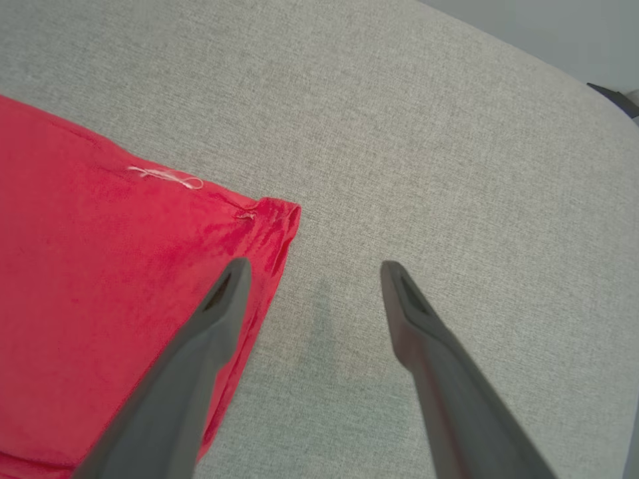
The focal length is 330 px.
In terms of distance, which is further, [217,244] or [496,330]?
[496,330]

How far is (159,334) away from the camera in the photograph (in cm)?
16.9

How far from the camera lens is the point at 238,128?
195mm

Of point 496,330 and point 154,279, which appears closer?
point 154,279

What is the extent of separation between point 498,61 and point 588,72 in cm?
33.2

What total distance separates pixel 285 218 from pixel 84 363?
0.429 ft

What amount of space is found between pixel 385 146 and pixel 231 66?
110 mm

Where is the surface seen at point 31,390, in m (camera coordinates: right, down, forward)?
(-0.149, 0.079, 0.155)

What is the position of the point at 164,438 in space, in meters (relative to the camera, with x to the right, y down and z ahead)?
(-0.027, 0.035, 0.055)

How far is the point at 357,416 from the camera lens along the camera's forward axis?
19.0cm

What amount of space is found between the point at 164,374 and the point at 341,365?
141 mm

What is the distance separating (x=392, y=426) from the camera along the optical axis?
7.63 inches

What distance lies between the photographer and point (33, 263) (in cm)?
16.0

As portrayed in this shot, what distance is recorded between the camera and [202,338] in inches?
2.92

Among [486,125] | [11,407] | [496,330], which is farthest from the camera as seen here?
[486,125]

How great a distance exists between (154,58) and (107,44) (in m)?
0.029

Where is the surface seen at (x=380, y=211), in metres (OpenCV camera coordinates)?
(0.038, -0.018, 0.207)

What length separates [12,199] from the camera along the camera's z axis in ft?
0.526

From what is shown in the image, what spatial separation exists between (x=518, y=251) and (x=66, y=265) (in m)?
0.278

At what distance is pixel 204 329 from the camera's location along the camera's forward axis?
7.6 cm

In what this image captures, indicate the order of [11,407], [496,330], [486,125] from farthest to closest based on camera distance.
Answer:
[486,125] > [496,330] > [11,407]

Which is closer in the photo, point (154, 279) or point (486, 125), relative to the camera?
point (154, 279)

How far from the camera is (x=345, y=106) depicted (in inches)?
8.42
